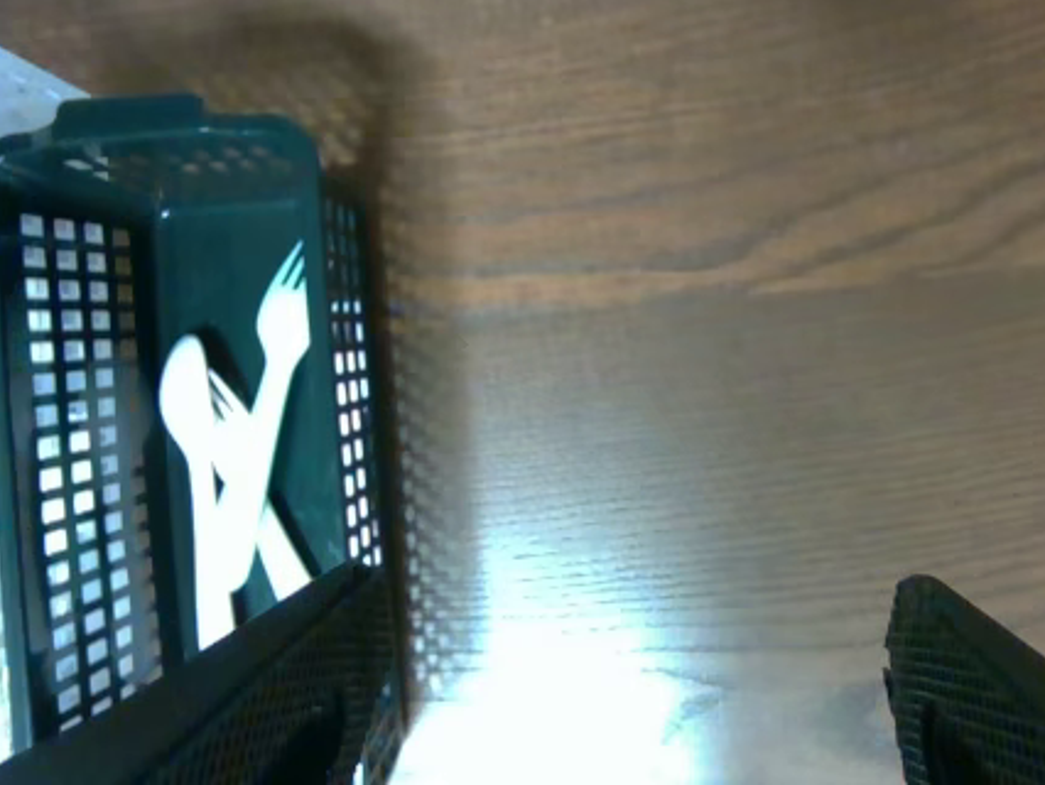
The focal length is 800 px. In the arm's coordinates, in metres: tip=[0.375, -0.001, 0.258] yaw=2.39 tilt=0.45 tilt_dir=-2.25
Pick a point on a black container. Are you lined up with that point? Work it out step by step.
Black container: at (153, 199)
Going straight down, the gripper lands at: (656, 427)
Offset right in the picture ≈ -0.224 m
Offset up in the picture ≈ 0.100 m
Picture right, in the arm's axes = (cos(yaw), sin(yaw)) = (cos(2.39), sin(2.39)) = (-0.731, 0.683)
Picture up, in the arm's axes = (-sin(yaw), cos(yaw)) = (-0.683, -0.731)
Move = offset right * picture right + offset up * picture up = -0.224 * (-0.731, 0.683) + 0.100 * (-0.683, -0.731) = (0.095, -0.226) m
New position = tip + move = (0.375, -0.001) + (0.095, -0.226) = (0.470, -0.227) m
Length of the move = sqrt(0.095^2 + (-0.226)^2) = 0.245 m
Lined up (within 0.02 m)? 0.245 >= 0.02, so no
